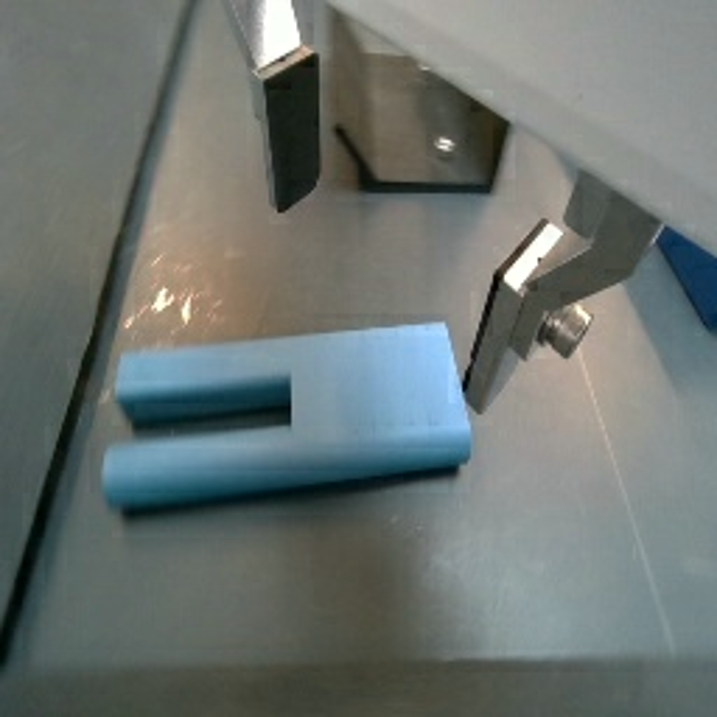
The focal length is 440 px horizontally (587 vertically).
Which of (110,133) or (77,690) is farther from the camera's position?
(110,133)

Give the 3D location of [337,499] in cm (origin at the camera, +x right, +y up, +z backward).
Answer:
(-0.6, -4.5, -19.0)

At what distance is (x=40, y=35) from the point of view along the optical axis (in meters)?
0.244

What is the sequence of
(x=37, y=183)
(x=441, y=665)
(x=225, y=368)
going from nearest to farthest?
(x=441, y=665), (x=225, y=368), (x=37, y=183)

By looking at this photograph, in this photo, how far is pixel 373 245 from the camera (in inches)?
10.21

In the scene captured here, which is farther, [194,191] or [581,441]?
[194,191]

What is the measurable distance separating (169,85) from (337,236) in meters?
0.172

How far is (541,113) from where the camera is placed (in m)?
0.065

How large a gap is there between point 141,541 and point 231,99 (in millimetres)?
244

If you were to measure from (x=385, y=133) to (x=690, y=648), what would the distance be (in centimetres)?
26.1

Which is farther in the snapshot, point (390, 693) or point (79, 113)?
point (79, 113)

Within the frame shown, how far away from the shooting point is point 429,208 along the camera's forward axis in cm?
27.6

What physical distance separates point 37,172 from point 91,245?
0.034 metres

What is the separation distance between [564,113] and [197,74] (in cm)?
33.5

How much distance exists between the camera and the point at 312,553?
179 mm

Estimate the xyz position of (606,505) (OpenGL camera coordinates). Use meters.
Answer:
(0.114, -0.048, -0.194)

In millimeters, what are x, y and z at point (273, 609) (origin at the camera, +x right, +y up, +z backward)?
(-30, -72, -169)

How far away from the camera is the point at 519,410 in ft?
0.702

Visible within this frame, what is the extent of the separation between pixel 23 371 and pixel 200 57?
243 mm

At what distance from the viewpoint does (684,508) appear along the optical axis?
195 mm

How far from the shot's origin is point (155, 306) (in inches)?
9.11

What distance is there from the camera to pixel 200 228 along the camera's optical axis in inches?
10.20

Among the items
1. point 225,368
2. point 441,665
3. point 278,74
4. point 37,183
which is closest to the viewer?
point 278,74
